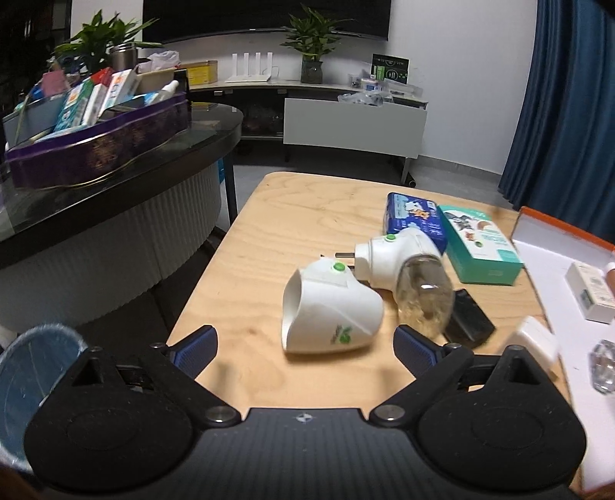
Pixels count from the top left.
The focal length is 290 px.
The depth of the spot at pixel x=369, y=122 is 111.0 centimeters.
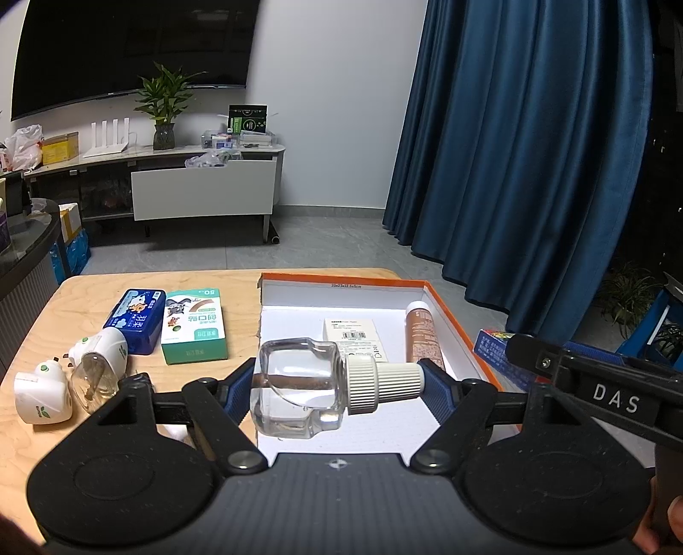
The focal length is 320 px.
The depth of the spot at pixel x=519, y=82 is 92.8 centimeters.
